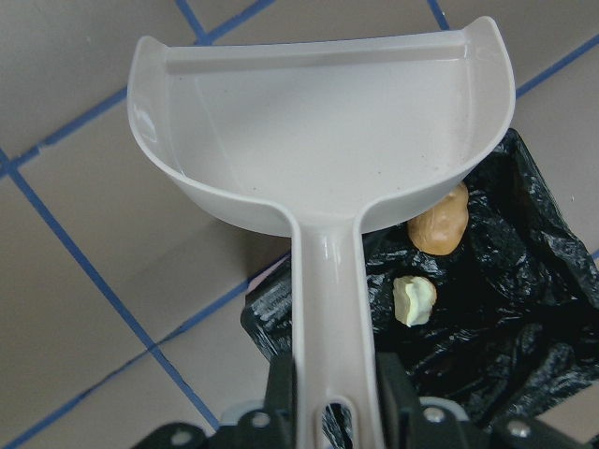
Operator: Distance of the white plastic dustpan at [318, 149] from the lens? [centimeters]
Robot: Roughly 25.3 centimeters.
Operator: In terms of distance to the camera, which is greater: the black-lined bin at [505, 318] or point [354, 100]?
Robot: The black-lined bin at [505, 318].
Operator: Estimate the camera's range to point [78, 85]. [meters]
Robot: Roughly 0.445 meters.
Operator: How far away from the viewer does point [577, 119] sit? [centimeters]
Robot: Roughly 51.5 centimeters.
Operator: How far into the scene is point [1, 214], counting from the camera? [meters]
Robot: Roughly 0.448 meters.
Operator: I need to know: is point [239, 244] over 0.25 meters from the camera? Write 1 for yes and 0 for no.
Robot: 1
